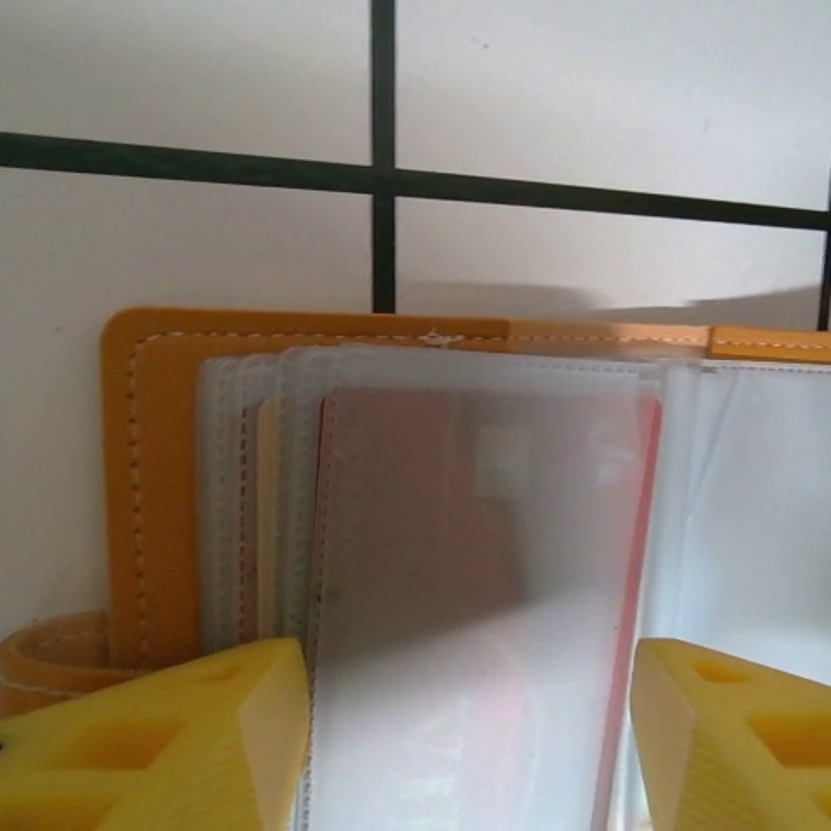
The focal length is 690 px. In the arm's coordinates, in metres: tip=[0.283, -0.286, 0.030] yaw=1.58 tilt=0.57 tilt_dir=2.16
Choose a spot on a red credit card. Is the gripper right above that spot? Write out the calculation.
Red credit card: pixel (478, 572)
Going straight down, the gripper lands at: (446, 648)
Gap right in the image ≈ 0.005 m
Gap up in the image ≈ 0.012 m
Image right, in the arm's axes = (cos(yaw), sin(yaw)) = (cos(1.58), sin(1.58)) = (-0.009, 1.000)
Image up, in the arm's axes = (-sin(yaw), cos(yaw)) = (-1.000, -0.009)
Move = gap right × image right + gap up × image up = 0.005 × (-0.009, 1.000) + 0.012 × (-1.000, -0.009) = (-0.012, 0.005) m
Goal = tip + move = (0.283, -0.286) + (-0.012, 0.005) = (0.271, -0.281) m
Length of the move = √((-0.012)² + 0.005²) = 0.013 m
Lined up (within 0.02 m)? 0.013 < 0.02, so yes
